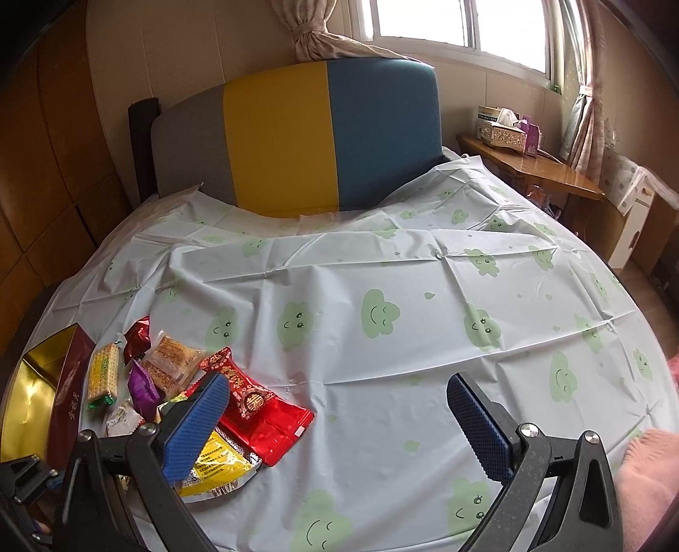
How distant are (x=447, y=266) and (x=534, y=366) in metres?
0.18

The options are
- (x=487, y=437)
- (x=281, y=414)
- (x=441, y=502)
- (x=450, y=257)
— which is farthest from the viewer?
(x=450, y=257)

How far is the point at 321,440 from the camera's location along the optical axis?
0.20 metres

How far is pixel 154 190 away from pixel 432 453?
51.93 inches

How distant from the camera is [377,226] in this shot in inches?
25.07

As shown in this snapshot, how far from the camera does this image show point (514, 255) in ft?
1.14

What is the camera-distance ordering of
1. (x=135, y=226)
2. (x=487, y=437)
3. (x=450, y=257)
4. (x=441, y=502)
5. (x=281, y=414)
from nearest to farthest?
(x=487, y=437)
(x=441, y=502)
(x=281, y=414)
(x=450, y=257)
(x=135, y=226)

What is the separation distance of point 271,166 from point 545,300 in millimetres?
863

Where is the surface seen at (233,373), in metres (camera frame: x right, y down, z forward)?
(-0.096, 0.071, 0.221)

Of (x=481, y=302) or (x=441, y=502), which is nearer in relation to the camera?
(x=441, y=502)

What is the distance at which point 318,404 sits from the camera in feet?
0.74

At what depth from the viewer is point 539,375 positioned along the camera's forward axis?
210 mm

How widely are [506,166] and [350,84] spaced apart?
0.57 meters

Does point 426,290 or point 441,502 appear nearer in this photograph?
point 441,502

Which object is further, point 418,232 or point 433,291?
point 418,232

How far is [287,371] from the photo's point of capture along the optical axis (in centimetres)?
25.1

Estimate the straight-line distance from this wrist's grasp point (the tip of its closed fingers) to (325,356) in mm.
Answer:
135

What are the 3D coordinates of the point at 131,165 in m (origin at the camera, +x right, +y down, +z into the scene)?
(-1.156, -0.734, 0.983)

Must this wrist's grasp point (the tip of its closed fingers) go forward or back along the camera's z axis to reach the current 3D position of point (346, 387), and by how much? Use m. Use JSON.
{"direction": "forward", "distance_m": 0.108}

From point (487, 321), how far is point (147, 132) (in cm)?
136.1

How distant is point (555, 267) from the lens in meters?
0.32

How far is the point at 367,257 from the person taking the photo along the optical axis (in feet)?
1.20

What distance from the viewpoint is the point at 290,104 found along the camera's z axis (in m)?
0.68

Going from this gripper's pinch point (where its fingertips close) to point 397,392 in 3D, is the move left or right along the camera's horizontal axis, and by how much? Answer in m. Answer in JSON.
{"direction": "right", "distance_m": 0.055}

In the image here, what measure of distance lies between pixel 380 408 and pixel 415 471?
0.220ft

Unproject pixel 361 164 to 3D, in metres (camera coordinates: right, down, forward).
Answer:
(0.080, -0.439, 0.792)

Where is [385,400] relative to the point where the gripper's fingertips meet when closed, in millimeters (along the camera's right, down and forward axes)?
(43, 59, 94)
